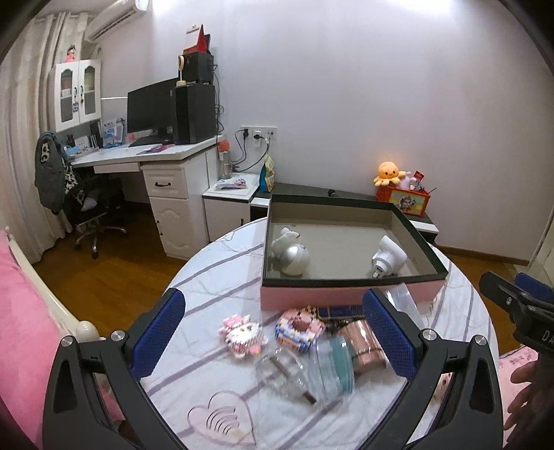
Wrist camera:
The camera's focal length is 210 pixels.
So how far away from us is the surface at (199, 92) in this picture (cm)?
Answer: 102.8 centimeters
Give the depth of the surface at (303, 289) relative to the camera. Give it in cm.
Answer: 24.6 centimeters
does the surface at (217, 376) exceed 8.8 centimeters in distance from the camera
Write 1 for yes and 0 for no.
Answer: 1
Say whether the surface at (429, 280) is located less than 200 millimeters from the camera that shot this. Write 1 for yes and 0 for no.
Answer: 0
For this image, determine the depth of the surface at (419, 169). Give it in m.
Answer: 1.211 meters
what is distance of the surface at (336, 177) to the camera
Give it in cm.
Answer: 139.4 centimeters
